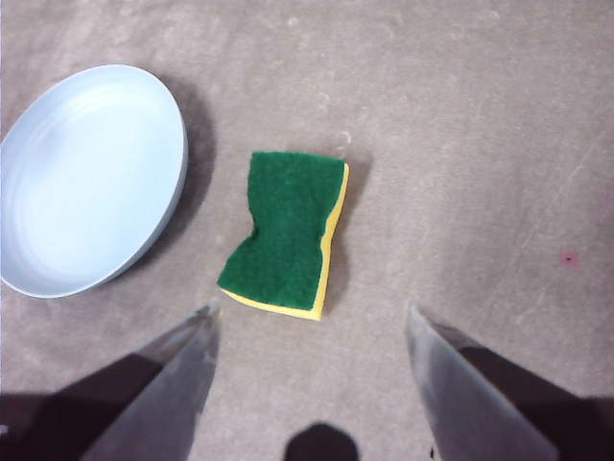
Estimate how far from the lens the sponge located at [283, 235] is. Answer in inches. Approximately 10.9 inches.
Depth estimate for the spot at [503, 318], please. Answer in inches. 10.0 inches from the camera.
which one is more distant the spot at [59, 185] or the spot at [242, 430] It would be the spot at [59, 185].
Tell me how far into the scene the spot at [470, 424] sits, measured from the camera. Answer in inches. Its depth is about 3.6 inches.
distance camera the spot at [431, 217]
Answer in inches. The camera is 11.2 inches from the spot at [431, 217].
Please report the distance between the lens and the spot at [165, 28]. Answer in inches. The camera is 16.2 inches from the spot at [165, 28].
What's the distance to the spot at [229, 39] from the camera position (inches)? Approximately 15.1 inches.
I'd like to know the distance between the sponge located at [283, 235] and the spot at [242, 430]. Answer in inches. Roughly 5.1 inches.
